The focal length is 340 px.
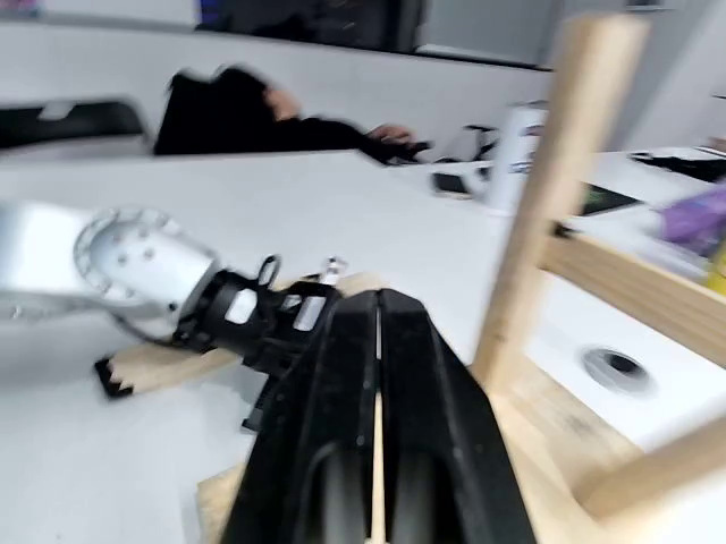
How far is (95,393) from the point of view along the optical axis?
0.25 m

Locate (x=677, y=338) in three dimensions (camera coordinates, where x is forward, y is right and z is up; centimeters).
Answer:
(15.3, 13.9, -2.2)

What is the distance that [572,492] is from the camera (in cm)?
19.5

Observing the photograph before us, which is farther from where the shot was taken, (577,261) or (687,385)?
(687,385)

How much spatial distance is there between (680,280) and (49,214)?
311 mm

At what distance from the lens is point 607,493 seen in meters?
0.18

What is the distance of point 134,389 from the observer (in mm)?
250

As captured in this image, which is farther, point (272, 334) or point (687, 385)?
point (687, 385)

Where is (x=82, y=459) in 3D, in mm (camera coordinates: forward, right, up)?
(207, -172, -103)

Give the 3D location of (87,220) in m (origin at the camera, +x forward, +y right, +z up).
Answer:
(0.191, -0.155, 0.039)

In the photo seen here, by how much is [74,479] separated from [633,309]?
315 millimetres

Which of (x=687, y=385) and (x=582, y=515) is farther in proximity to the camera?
(x=687, y=385)

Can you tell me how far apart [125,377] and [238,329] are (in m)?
0.11

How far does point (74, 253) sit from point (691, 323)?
0.988 ft

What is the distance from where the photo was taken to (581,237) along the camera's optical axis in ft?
0.60

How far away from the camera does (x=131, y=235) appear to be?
19.5cm

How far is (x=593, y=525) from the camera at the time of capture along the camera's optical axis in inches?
7.19

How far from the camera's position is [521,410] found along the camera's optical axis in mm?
236

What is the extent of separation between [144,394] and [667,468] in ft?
1.02

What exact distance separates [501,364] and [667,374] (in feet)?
0.69

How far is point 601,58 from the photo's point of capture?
14.4 centimetres
